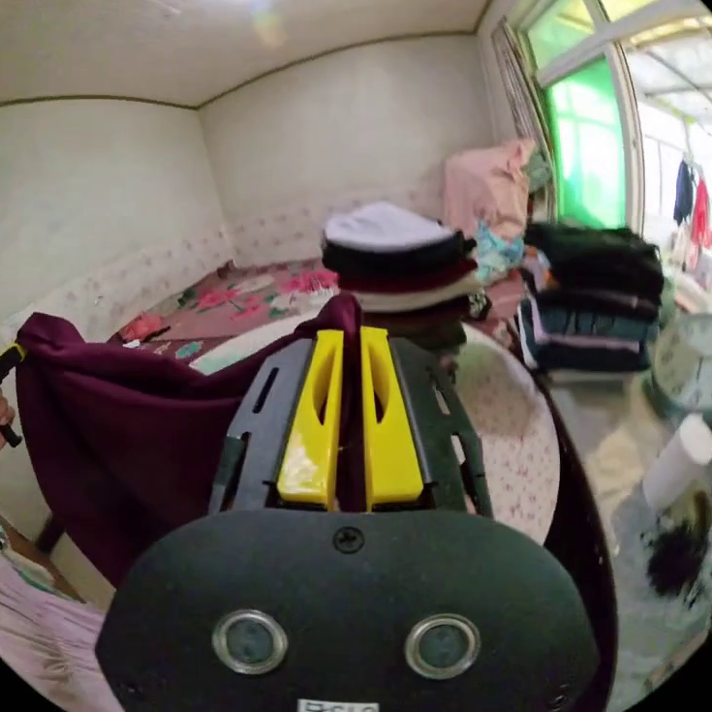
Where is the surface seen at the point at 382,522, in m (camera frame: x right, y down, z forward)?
(0.006, 0.036, 0.053)

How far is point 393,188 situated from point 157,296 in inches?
93.85

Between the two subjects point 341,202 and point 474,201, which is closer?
point 474,201

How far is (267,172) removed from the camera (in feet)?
7.535

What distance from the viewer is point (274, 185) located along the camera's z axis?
2.366 meters

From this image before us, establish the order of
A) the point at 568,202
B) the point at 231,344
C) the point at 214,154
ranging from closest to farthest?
the point at 231,344 → the point at 568,202 → the point at 214,154

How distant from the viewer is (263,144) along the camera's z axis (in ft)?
6.960

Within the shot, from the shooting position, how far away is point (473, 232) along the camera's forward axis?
1.677m

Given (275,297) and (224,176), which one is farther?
(224,176)

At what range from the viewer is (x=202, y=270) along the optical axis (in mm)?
2481

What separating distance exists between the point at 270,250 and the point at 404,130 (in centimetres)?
187.7

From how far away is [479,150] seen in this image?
4.826 ft

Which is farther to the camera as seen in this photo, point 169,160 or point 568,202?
point 169,160

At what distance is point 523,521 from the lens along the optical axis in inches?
15.52

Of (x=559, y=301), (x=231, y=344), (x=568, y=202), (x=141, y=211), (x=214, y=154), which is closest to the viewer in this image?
(x=559, y=301)

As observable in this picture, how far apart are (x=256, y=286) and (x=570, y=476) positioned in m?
2.385

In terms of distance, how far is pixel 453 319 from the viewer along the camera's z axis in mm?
642

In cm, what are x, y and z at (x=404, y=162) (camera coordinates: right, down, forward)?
(45.4, -171.6, 202.2)

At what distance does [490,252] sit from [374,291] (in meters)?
1.221

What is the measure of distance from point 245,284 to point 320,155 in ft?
4.711

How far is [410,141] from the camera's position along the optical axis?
1.904 meters

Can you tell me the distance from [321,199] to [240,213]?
3.225 feet

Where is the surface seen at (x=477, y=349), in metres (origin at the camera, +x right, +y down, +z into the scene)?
(0.395, -0.017, 0.838)
